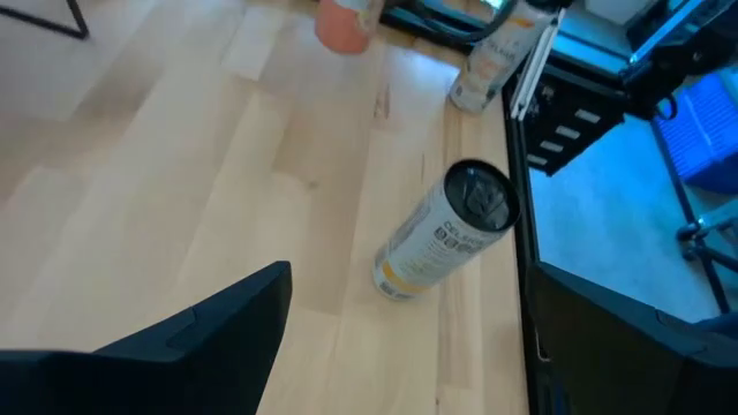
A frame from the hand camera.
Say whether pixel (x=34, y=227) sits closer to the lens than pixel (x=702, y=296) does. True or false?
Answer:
True.
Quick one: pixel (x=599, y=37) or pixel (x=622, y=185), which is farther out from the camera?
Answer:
pixel (x=599, y=37)
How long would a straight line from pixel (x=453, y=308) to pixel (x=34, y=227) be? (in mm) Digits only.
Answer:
368
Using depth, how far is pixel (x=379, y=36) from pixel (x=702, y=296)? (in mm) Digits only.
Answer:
2028
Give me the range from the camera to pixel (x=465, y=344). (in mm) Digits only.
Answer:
357
